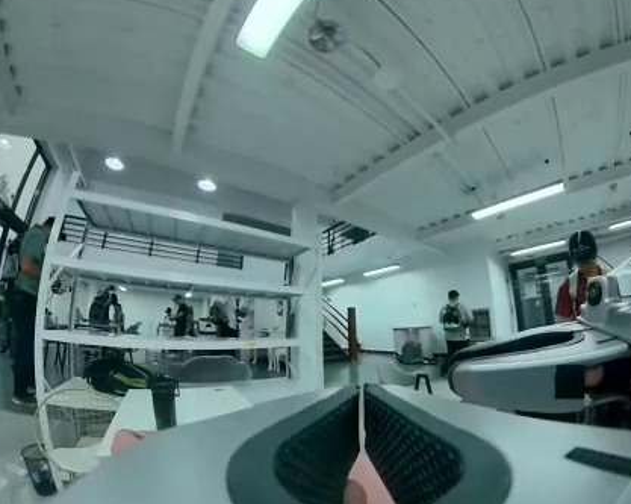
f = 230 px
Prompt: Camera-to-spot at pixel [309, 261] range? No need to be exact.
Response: 8 feet

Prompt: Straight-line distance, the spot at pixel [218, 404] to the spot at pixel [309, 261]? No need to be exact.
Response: 5 feet

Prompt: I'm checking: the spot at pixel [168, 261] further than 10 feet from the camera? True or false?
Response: True

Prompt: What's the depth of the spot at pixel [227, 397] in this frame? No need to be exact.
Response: 4 feet

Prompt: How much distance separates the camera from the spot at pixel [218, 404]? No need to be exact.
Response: 3 feet

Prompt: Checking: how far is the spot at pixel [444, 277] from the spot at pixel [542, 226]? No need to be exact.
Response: 8 feet

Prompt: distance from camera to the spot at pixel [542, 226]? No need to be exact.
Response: 11 feet

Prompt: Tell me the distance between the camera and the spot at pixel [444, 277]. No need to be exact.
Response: 14 feet

